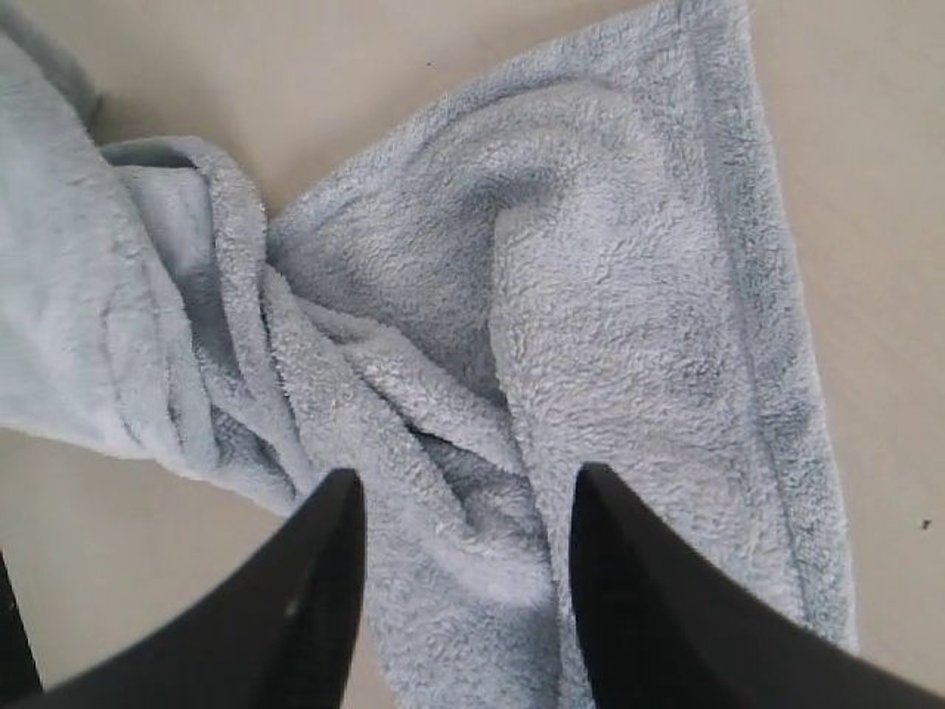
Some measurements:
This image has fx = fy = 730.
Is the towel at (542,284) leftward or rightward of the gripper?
With the gripper as reference, the towel at (542,284) sits to the right.
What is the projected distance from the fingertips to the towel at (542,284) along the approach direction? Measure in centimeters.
To be level with the towel at (542,284), the gripper must still advance 13.3 cm.
